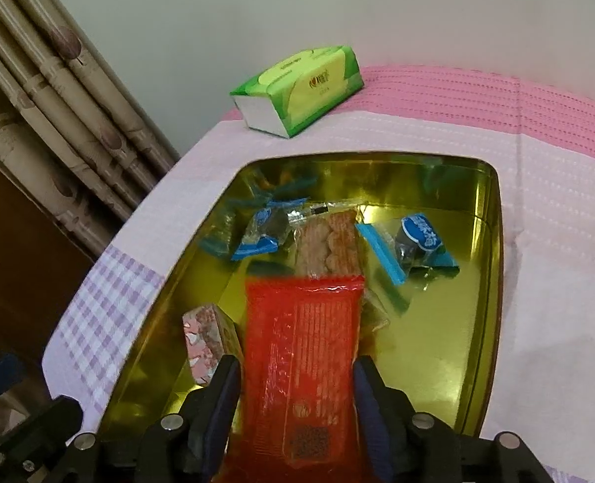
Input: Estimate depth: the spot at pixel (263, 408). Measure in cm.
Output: It's about 9.3 centimeters away.
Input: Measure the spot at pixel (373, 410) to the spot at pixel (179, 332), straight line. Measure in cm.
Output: Approximately 14.5 centimeters.
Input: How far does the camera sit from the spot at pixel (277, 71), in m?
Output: 0.317 meters or so.
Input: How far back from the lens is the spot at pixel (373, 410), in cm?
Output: Maybe 7.8 centimeters.
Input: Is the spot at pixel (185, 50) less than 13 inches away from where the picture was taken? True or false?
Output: false
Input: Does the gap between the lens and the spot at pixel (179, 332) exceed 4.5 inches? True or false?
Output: true
